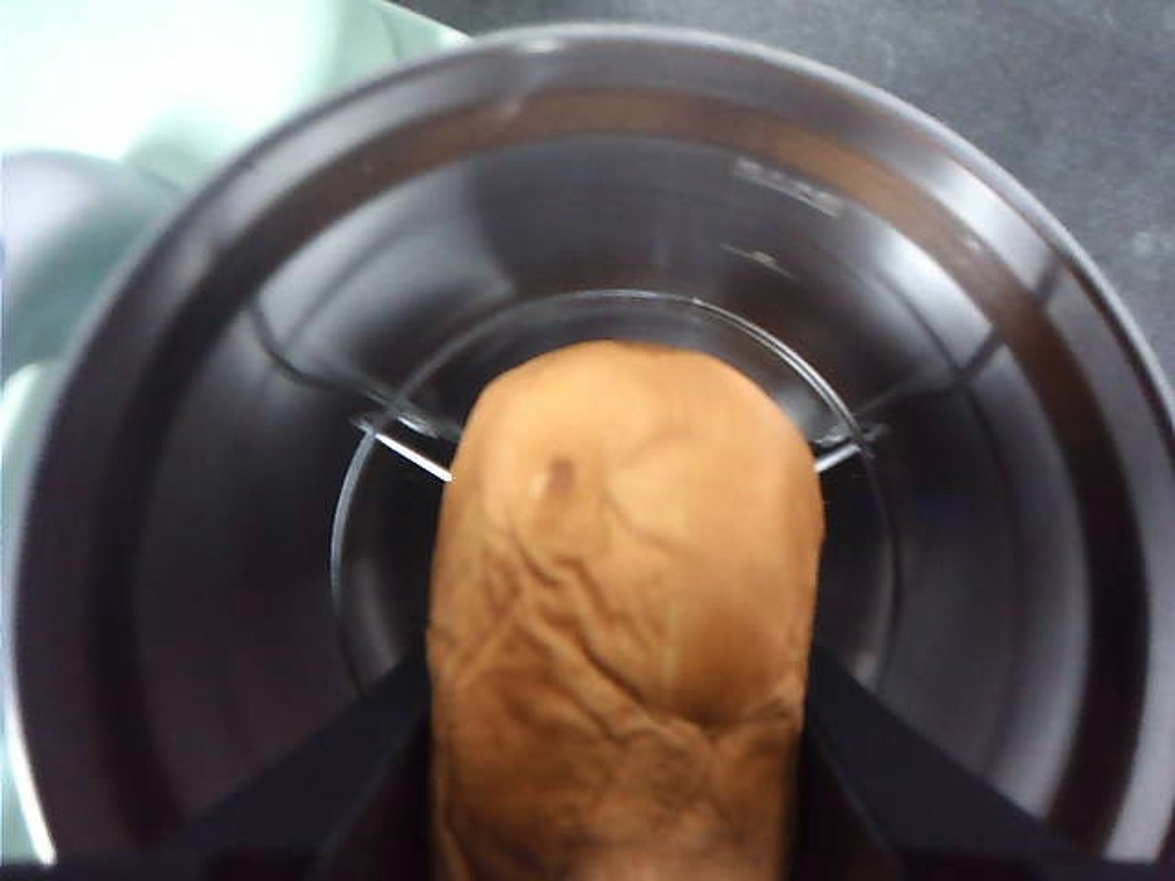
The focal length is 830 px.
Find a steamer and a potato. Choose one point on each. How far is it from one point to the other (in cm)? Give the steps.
Steamer: at (957, 219), depth ≈ 9.7 cm
Potato: at (621, 615), depth ≈ 8.3 cm
Offset across the image ≈ 5.9 cm
Depth offset = 9.7 − 8.3 = 1.4 cm
Total distance = √(offset across the image² + depth offset²) = √(5.9² + 1.4²) = 6.1 cm
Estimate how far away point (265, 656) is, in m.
0.151
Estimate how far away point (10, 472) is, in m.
0.148
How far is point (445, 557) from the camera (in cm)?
9.5
